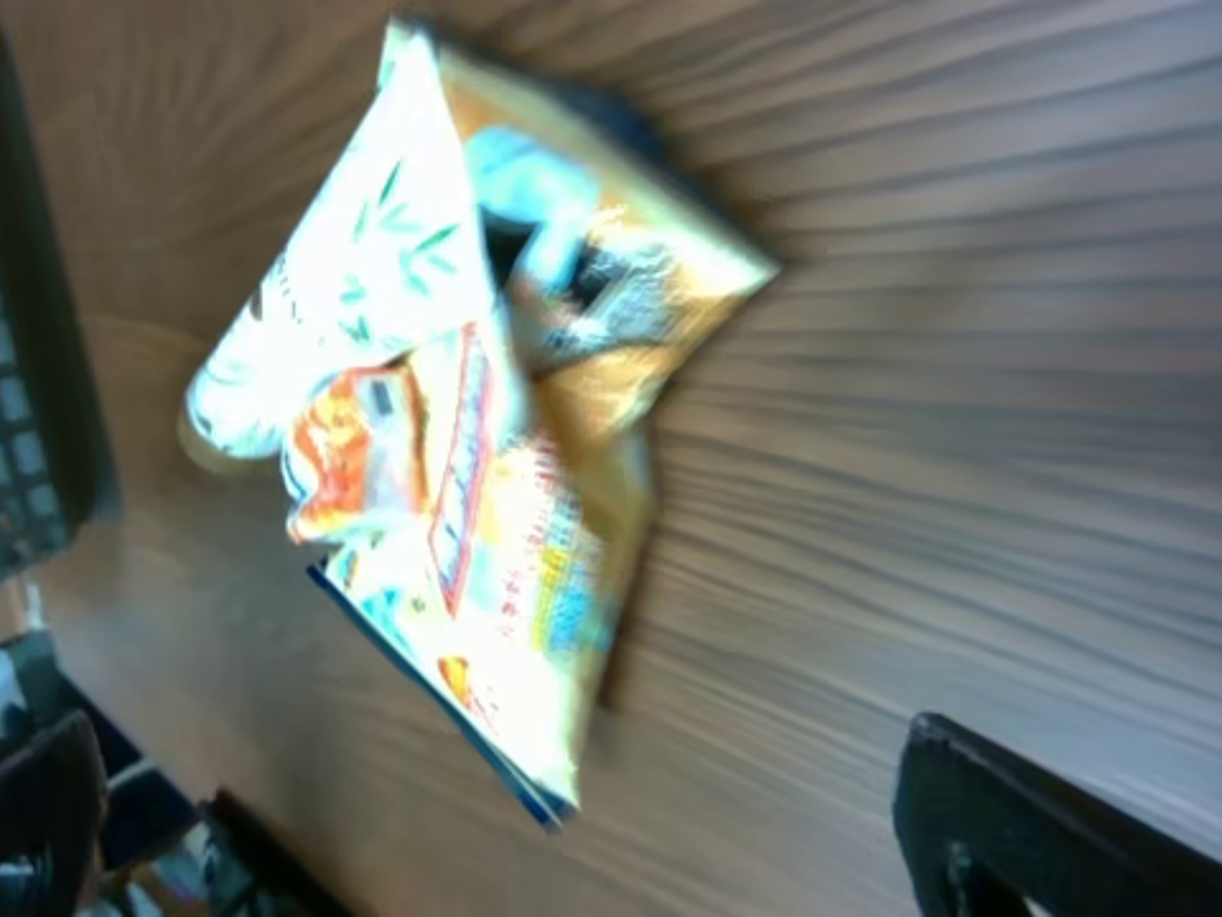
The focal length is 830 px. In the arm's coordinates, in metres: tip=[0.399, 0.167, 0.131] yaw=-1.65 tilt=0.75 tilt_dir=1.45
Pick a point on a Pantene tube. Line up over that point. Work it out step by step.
Pantene tube: pixel (380, 281)
Going straight down, the gripper lands at: (908, 438)
Error right in the picture ~ -0.128 m
Error up in the picture ~ 0.024 m
Picture right, in the arm's axes = (cos(yaw), sin(yaw)) = (cos(-1.65), sin(-1.65)) = (-0.079, -0.997)
Picture up, in the arm's axes = (-sin(yaw), cos(yaw)) = (0.997, -0.079)
Move = error right * picture right + error up * picture up = -0.128 * (-0.079, -0.997) + 0.024 * (0.997, -0.079) = (0.034, 0.126) m
Target = tip + move = (0.399, 0.167) + (0.034, 0.126) = (0.433, 0.293) m
Length of the move = sqrt(0.034**2 + 0.126**2) = 0.131 m
Lined up already (within 0.02 m)? 0.131 >= 0.02, so no
